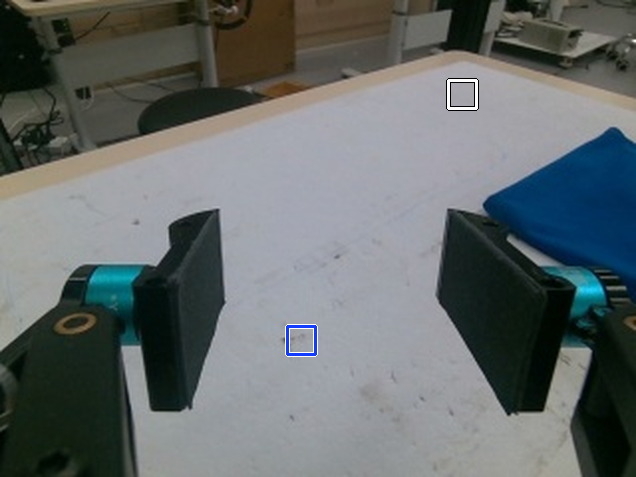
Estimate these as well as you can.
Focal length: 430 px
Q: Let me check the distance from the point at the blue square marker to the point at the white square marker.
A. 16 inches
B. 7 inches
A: A.
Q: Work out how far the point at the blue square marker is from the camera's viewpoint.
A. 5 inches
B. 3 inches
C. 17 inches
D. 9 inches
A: D.
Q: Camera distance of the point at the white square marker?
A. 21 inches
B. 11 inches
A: A.
